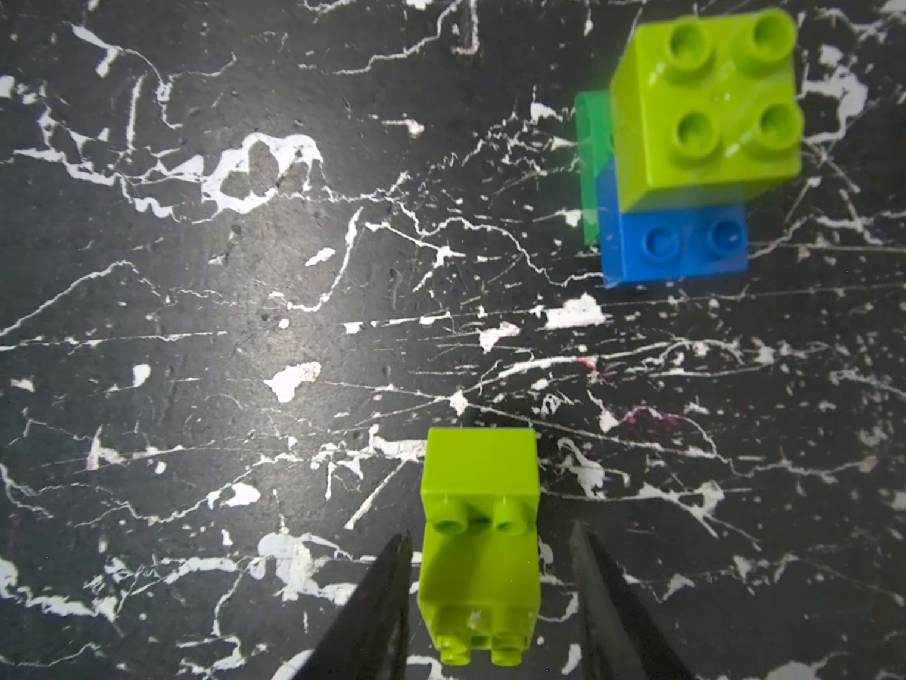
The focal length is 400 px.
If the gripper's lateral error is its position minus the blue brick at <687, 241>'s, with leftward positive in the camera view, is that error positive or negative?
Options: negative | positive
positive
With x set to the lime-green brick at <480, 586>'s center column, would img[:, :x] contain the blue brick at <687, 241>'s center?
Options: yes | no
no
